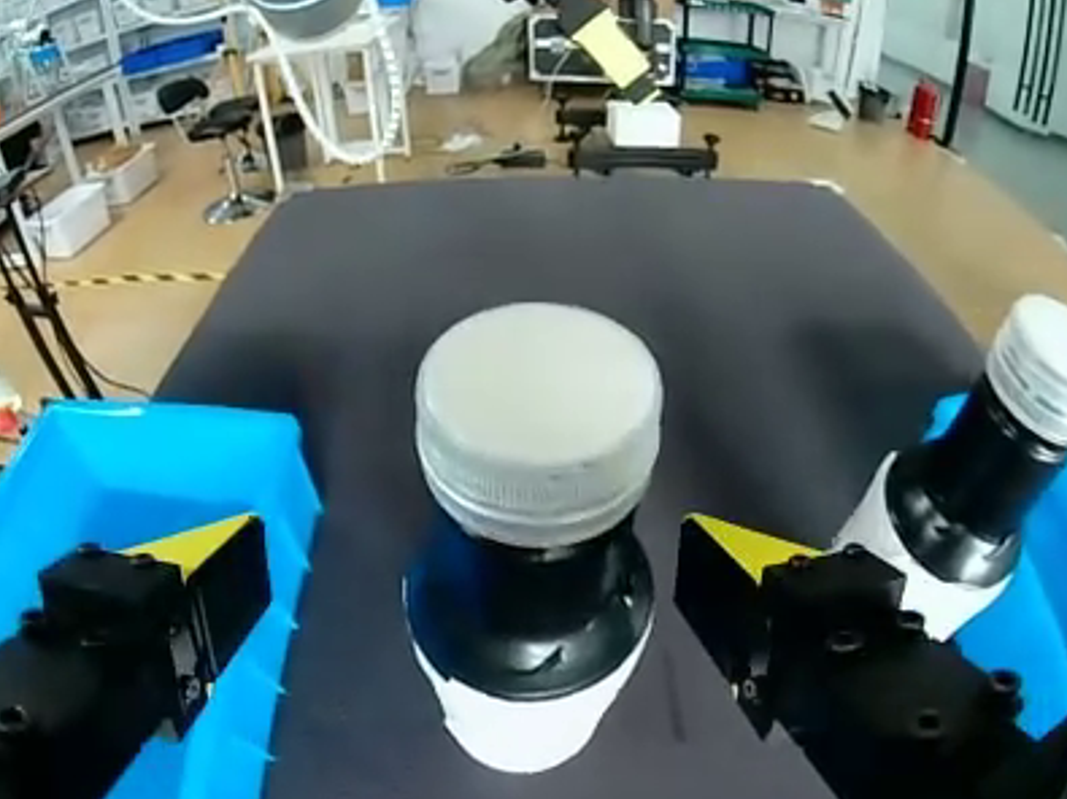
Can you tell me if the cap at (538, 395) is narrow enough for a gripper that opens to 0.06 m?
yes

Which way should someone move the bottle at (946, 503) so it appears centred left-to-right in the photo, with the camera unchanged?
left

So in this shot, is the bottle right or left of the cap at (538, 395)?
right

